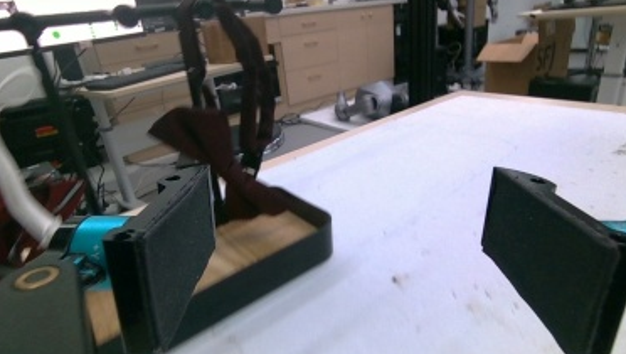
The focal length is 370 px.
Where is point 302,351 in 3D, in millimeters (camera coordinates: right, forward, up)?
(-6, 211, -100)

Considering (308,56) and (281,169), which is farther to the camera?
(308,56)

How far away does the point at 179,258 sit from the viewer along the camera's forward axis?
7.9 cm

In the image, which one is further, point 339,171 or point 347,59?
point 347,59

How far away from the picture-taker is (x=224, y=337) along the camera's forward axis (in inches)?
8.85

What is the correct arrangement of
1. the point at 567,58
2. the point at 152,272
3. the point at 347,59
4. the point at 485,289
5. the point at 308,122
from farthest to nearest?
the point at 347,59 > the point at 308,122 > the point at 567,58 > the point at 485,289 > the point at 152,272

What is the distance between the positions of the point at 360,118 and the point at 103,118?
1683mm

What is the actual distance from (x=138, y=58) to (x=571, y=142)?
238.3cm

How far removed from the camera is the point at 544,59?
2.078 metres

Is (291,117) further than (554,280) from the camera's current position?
Yes

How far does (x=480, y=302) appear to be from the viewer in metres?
0.229

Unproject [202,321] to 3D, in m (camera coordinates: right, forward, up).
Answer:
(-0.068, 0.227, -0.089)

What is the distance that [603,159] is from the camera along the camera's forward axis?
0.388 meters

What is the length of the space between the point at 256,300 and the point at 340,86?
3191 millimetres

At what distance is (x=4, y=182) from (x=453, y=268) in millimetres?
276

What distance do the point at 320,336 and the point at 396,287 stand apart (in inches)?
2.49

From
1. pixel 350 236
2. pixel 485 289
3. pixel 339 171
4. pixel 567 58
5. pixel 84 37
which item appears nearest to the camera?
pixel 485 289

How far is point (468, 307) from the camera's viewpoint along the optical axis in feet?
0.743

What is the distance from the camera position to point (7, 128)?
6.987ft

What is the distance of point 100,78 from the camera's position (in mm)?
1423

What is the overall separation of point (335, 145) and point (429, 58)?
44.10 inches

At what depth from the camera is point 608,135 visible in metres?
0.444

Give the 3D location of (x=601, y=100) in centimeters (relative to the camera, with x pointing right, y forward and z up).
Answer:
(138.4, 172.8, 36.8)
